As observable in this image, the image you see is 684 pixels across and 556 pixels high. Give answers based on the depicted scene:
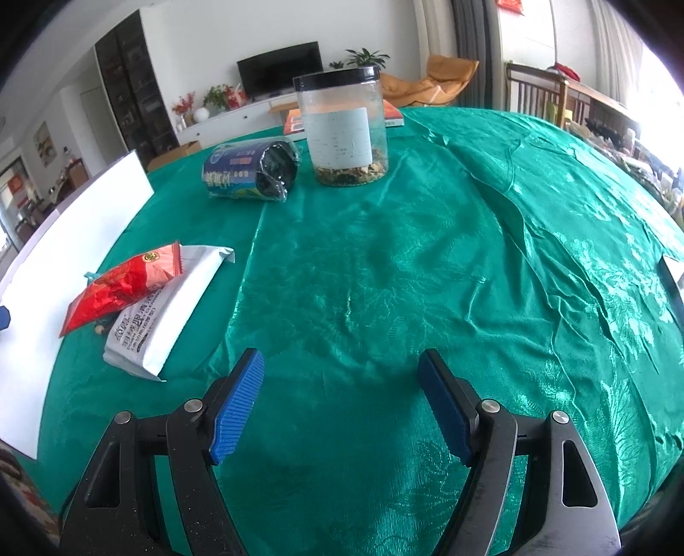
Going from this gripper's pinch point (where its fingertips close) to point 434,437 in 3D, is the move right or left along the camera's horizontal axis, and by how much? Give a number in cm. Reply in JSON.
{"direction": "right", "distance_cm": 4.1}

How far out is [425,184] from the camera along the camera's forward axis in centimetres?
23.9

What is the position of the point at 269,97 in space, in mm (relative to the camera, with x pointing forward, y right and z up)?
(2232, -733, 1966)

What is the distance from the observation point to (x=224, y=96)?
2.164 m

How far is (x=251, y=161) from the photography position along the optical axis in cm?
22.8

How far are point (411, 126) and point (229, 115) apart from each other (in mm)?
2734

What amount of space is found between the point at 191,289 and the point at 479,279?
0.626ft

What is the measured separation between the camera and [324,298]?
162 mm

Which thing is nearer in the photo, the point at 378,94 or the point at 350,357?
the point at 350,357

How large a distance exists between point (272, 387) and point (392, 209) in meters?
0.167

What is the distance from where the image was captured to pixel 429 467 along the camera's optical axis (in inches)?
3.45

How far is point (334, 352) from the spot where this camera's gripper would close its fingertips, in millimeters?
7

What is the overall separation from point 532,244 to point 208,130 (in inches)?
124.35

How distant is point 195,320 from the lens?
0.165 meters

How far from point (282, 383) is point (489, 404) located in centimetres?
9.8

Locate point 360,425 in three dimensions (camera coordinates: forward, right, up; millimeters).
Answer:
(107, 10, -64)

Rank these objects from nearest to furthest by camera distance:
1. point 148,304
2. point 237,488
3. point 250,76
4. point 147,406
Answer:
point 237,488, point 147,406, point 148,304, point 250,76

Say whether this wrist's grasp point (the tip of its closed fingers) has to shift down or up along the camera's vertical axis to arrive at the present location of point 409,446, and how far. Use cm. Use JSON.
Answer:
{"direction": "down", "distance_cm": 3.5}

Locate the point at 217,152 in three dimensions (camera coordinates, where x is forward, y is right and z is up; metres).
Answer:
(0.265, -0.145, 0.157)

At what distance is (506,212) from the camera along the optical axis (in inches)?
7.35

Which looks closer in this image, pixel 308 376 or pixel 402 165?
pixel 308 376

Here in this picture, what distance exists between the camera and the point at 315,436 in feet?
0.349

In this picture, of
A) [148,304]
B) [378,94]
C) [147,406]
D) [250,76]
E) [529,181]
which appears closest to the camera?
[147,406]

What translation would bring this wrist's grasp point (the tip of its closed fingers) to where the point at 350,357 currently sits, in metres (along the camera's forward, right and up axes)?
(0.003, 0.005, -0.002)

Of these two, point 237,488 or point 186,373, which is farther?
point 186,373

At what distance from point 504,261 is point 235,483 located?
0.207 metres

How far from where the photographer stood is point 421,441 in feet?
0.317
